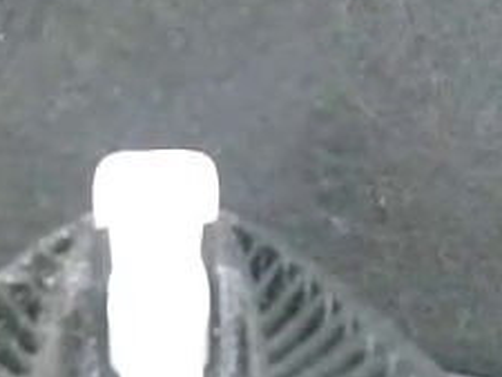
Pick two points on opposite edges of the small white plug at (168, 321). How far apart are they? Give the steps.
Actual size ≈ 1.3 cm
Edge pixels: (108, 321), (208, 321)
Size in the image = 208 − 108 = 100 px
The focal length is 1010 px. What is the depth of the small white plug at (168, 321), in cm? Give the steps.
Distance = focal length × actual size / size in the image = 1010 × 1.3 / 100 = 13.1 cm
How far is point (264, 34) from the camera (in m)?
0.180
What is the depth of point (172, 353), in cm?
12.9
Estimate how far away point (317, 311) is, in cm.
11.5
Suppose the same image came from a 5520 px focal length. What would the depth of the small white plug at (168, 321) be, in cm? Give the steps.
Distance = focal length × actual size / size in the image = 5520 × 1.3 / 100 = 71.8 cm
